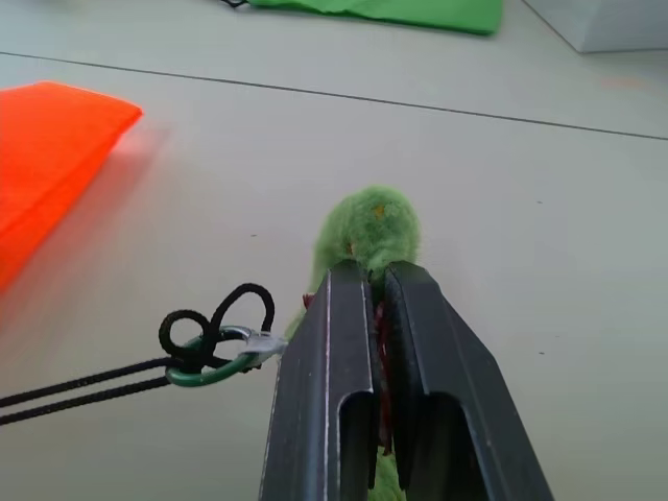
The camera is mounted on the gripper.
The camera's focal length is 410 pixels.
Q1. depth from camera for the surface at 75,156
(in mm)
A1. 170 mm.

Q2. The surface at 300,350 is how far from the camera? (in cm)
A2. Around 7 cm.

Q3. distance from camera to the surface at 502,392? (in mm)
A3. That's 61 mm.

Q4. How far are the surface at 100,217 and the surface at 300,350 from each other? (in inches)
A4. Somewhere around 6 in.

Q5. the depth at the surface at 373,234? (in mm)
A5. About 97 mm from the camera.

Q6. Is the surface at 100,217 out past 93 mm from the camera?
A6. yes

